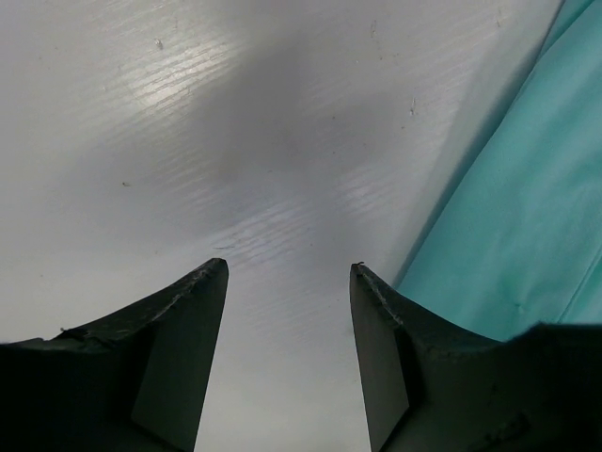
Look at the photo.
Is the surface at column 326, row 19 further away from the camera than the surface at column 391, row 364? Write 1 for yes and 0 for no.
1
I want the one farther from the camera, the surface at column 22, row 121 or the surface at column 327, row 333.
The surface at column 327, row 333.
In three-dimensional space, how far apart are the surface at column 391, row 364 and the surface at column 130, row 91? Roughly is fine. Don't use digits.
One hundred fifty-one millimetres.
